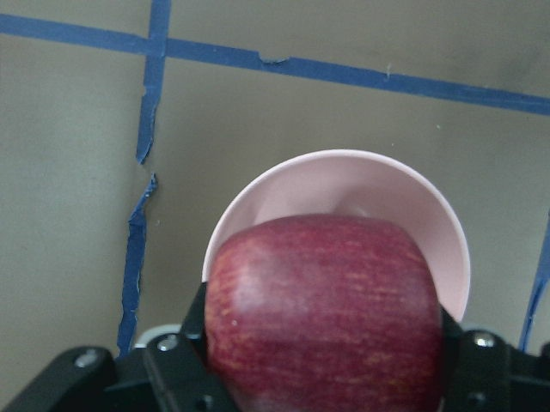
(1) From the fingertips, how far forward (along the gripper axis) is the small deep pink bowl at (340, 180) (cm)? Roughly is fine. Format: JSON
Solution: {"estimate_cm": 7}
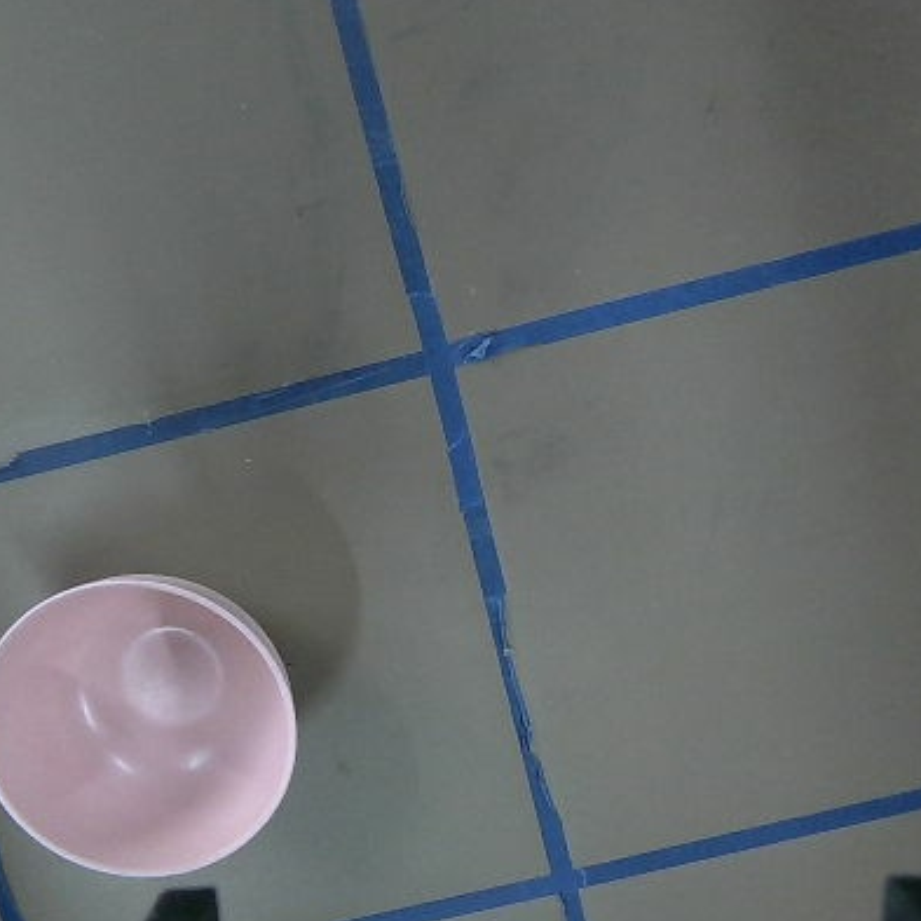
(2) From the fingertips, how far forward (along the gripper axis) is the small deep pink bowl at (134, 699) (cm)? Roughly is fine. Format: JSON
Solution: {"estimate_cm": 30}
